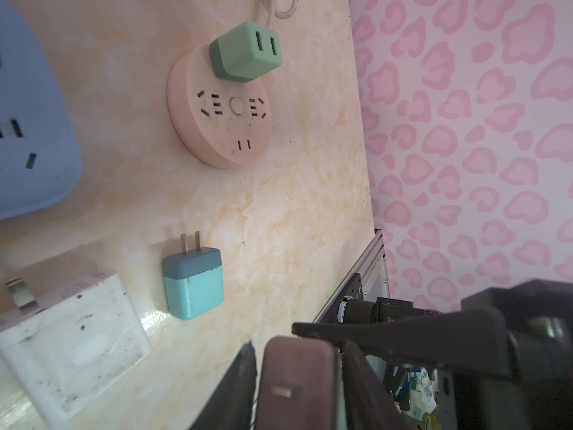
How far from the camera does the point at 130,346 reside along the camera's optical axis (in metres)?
0.157

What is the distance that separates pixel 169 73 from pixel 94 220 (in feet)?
0.411

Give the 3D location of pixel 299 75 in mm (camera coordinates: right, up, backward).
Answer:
(21, 196, -372)

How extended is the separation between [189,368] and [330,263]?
277mm

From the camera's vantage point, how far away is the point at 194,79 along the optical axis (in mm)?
198

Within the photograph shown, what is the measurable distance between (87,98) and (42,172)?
0.066m

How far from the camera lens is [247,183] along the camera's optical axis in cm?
28.2

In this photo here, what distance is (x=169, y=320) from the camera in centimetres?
20.8

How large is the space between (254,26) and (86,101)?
126mm

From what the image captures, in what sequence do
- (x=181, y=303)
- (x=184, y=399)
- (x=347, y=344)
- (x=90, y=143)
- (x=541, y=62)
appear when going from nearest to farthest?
(x=347, y=344) → (x=90, y=143) → (x=181, y=303) → (x=184, y=399) → (x=541, y=62)

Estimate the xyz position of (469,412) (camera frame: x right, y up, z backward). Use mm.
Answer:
(82, -82, -105)

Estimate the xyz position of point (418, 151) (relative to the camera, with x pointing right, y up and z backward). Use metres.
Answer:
(0.326, 0.145, -0.593)

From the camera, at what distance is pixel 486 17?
1.518 feet

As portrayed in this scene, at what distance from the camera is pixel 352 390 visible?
0.074 m

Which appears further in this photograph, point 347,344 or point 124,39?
point 124,39

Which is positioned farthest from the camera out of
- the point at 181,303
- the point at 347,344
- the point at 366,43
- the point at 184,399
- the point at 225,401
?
the point at 366,43

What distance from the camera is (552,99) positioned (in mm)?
441

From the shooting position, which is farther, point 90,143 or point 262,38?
point 262,38

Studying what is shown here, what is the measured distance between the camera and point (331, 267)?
441mm

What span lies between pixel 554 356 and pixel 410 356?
4.4cm

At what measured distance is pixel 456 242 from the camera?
60.2 centimetres

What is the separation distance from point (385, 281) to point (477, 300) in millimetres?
658

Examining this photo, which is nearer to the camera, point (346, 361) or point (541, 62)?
point (346, 361)
